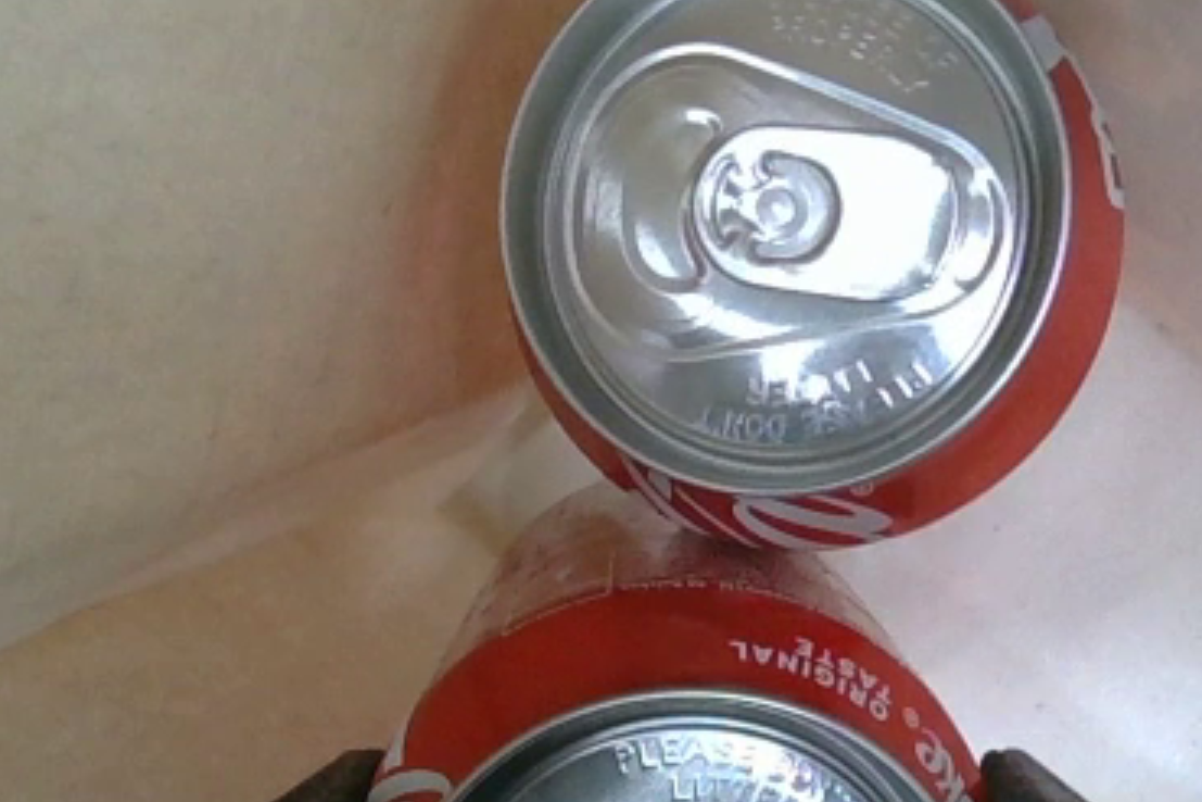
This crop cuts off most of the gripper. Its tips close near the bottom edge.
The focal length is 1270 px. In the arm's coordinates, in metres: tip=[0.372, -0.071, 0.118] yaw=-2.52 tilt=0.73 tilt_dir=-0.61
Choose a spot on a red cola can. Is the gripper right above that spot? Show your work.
Red cola can: at (815, 190)
Where the gripper would land: (692, 781)
Error right in the image ≈ 0.019 m
Error up in the image ≈ 0.063 m
Image right, in the arm's axes = (cos(yaw), sin(yaw)) = (cos(-2.52), sin(-2.52)) = (-0.813, -0.582)
Image up, in the arm's axes = (-sin(yaw), cos(yaw)) = (0.582, -0.813)
Move = error right × image right + error up × image up = 0.019 × (-0.813, -0.582) + 0.063 × (0.582, -0.813) = (0.021, -0.062) m
New position = tip + move = (0.372, -0.071) + (0.021, -0.062) = (0.393, -0.133) m
Distance to move = √(0.021² + (-0.062)²) = 0.065 m
Lined up (within 0.02 m)? 0.065 ≥ 0.02, so no
